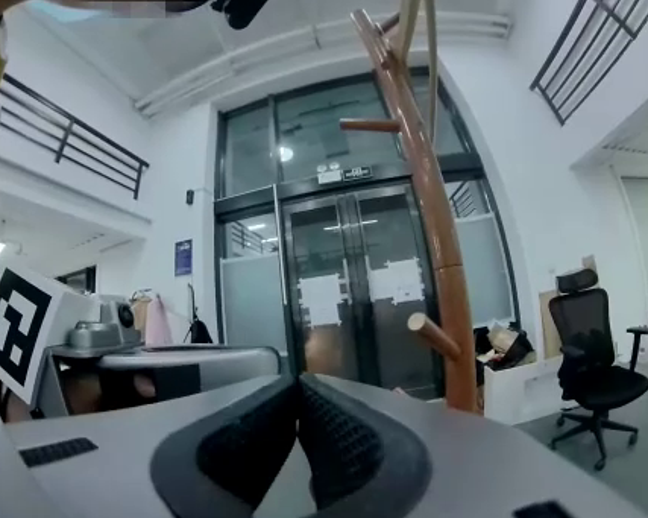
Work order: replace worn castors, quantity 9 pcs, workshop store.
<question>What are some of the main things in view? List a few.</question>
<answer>Glass doors, railings, wooden pole with pegs, office chair, gripper</answer>
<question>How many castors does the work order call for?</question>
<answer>9 pcs</answer>
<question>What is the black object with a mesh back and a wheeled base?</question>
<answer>It is an office chair.</answer>
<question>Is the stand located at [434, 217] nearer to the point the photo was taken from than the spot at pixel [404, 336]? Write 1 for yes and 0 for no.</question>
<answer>1</answer>
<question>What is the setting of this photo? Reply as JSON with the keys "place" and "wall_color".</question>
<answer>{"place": "indoor workspace", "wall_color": "white"}</answer>
